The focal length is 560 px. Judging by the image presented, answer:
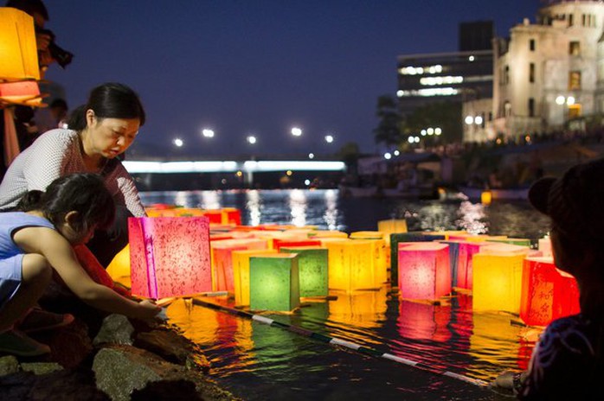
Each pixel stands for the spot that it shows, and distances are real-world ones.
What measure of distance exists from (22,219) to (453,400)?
7.04 ft

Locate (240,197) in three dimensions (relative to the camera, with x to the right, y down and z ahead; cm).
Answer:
(-563, -28, 5209)

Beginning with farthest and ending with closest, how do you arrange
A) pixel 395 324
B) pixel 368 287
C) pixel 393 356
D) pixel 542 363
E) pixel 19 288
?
pixel 368 287, pixel 395 324, pixel 393 356, pixel 19 288, pixel 542 363

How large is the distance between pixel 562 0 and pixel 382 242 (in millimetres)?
52993

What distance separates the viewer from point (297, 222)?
715 inches

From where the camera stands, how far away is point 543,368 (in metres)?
1.56

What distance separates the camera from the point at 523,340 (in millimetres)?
3785

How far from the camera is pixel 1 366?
232 centimetres

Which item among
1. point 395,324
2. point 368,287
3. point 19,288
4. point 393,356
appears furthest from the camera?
point 368,287

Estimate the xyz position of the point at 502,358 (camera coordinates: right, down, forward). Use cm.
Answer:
(121, 96, 341)

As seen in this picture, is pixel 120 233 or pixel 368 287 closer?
pixel 120 233

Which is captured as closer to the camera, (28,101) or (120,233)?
(120,233)

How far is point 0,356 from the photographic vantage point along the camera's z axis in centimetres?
238

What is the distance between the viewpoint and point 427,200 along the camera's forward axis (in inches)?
1220

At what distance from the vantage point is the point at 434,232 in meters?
6.17

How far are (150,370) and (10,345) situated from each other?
59cm

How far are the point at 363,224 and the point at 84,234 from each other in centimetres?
1412

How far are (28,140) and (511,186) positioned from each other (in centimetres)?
2822

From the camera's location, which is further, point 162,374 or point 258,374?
point 258,374

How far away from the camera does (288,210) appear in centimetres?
2641

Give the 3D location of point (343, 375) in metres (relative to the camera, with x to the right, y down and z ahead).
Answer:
(0.23, 0.97, 3.13)

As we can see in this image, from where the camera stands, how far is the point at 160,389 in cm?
243

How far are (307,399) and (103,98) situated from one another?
6.41 feet
